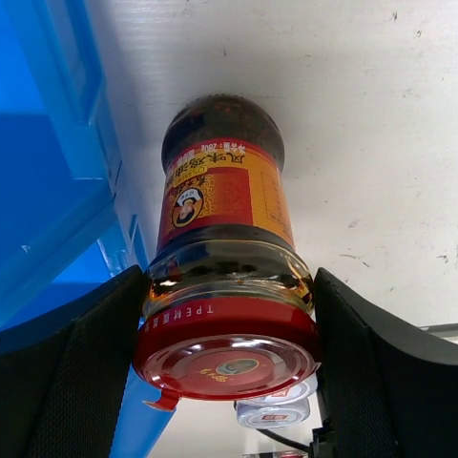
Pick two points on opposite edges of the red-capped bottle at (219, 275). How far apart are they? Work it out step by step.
Physical span: about 14.1 cm
Edge pixels: (204, 99), (230, 399)
Apparent span = sqrt((230 - 204)^2 + (399 - 99)^2) = 301 px
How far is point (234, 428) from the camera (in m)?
0.677
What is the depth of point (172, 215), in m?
0.148
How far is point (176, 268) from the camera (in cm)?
12.1
